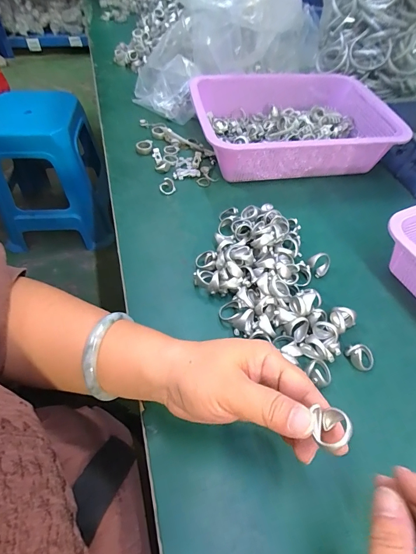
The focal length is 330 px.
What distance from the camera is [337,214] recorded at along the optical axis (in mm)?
467

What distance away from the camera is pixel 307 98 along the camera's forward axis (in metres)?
0.598

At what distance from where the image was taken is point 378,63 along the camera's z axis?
59.5 cm

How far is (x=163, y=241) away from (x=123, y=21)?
853 millimetres

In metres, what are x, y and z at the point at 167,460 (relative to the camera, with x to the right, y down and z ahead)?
(-0.032, 0.146, 0.275)

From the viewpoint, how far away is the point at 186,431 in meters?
0.289

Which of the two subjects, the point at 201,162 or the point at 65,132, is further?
the point at 65,132

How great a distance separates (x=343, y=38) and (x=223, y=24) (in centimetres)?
22.5

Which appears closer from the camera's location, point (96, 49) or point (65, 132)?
point (96, 49)

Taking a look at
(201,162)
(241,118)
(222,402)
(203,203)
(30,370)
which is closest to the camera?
(222,402)

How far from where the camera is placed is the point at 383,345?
1.153ft

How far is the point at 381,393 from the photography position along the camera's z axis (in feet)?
1.050

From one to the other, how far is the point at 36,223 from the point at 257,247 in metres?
1.084

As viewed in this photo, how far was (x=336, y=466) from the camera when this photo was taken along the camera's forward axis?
0.281m

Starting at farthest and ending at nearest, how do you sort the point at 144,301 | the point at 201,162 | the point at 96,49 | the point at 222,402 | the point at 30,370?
the point at 96,49 → the point at 201,162 → the point at 144,301 → the point at 30,370 → the point at 222,402

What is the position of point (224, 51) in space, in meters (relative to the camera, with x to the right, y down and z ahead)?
(0.029, -0.399, 0.562)

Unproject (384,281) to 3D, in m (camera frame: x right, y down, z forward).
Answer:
(0.214, 0.005, 0.402)

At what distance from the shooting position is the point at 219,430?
0.293 m

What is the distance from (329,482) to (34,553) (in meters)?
0.213

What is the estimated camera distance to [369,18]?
22.03 inches

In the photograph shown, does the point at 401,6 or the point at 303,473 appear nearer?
the point at 303,473

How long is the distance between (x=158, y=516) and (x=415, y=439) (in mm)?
222

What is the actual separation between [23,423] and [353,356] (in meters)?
0.281
